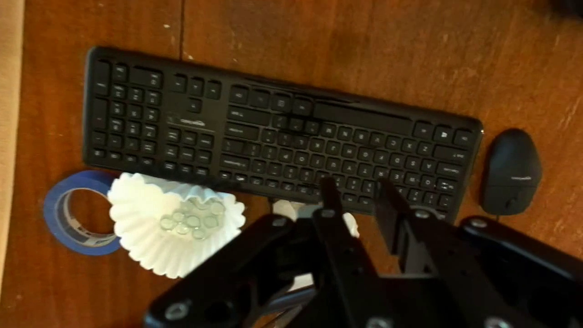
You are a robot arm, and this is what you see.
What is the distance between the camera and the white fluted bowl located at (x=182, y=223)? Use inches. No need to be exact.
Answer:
Approximately 17 in.
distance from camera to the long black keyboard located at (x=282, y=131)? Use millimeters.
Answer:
Approximately 381 mm.
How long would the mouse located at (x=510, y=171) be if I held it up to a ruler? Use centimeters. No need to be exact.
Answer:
Approximately 10 cm.
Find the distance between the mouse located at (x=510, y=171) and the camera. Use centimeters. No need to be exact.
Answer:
Approximately 38 cm.
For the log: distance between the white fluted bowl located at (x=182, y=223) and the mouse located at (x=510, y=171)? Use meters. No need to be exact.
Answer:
Approximately 0.40 m.
